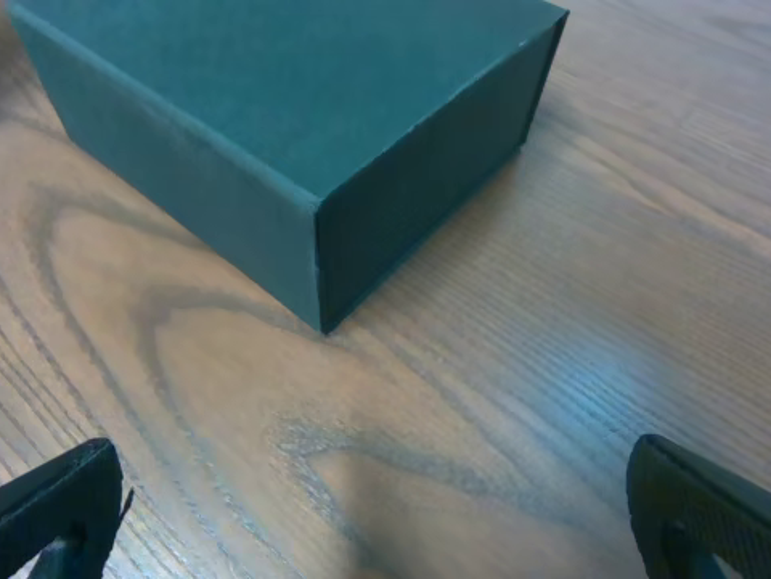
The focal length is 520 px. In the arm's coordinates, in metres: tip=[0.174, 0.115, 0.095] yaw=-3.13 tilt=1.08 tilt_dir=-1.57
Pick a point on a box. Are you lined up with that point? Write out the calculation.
Box: pixel (299, 193)
Going straight down, the gripper lands at: (360, 577)
Offset right in the image ≈ -0.023 m
Offset up in the image ≈ 0.100 m
Image right, in the arm's axes = (cos(yaw), sin(yaw)) = (cos(-3.13), sin(-3.13)) = (-1.000, -0.012)
Image up, in the arm's axes = (-sin(yaw), cos(yaw)) = (0.012, -1.000)
Move = offset right * image right + offset up * image up = -0.023 * (-1.000, -0.012) + 0.100 * (0.012, -1.000) = (0.024, -0.100) m
Target = tip + move = (0.174, 0.115) + (0.024, -0.100) = (0.198, 0.015) m
Distance to move = sqrt(0.024^2 + (-0.100)^2) = 0.103 m
Lined up (within 0.02 m)? 0.103 >= 0.02, so no
